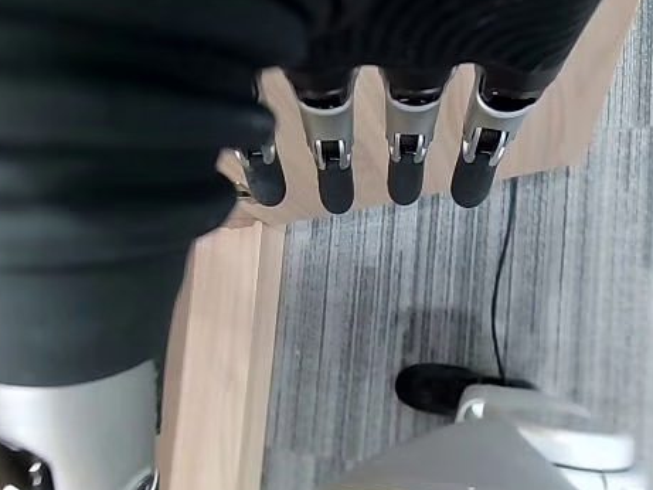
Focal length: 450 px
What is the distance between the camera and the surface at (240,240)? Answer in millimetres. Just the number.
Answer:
652
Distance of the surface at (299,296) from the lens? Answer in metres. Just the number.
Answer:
0.676
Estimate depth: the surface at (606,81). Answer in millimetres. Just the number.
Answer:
396
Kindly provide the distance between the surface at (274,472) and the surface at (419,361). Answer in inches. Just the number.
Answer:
10.8
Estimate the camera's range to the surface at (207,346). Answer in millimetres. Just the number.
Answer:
635
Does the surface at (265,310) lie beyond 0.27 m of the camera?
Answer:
yes
